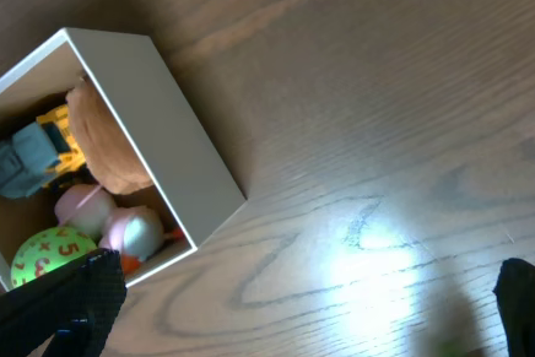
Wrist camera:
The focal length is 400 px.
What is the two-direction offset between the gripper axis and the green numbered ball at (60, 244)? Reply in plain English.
The alignment correction needed for the green numbered ball at (60, 244) in the gripper's frame is 21.2 centimeters to the left and 15.1 centimeters down.
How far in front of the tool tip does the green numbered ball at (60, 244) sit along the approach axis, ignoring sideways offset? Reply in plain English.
The along-axis distance from the fingertips to the green numbered ball at (60, 244) works out to 19.6 centimeters.
